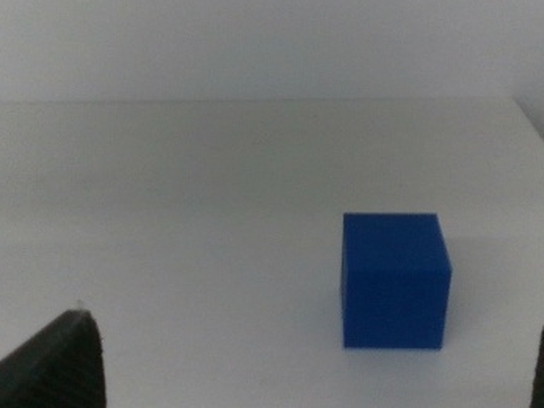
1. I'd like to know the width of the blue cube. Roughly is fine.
Approximately 50 millimetres
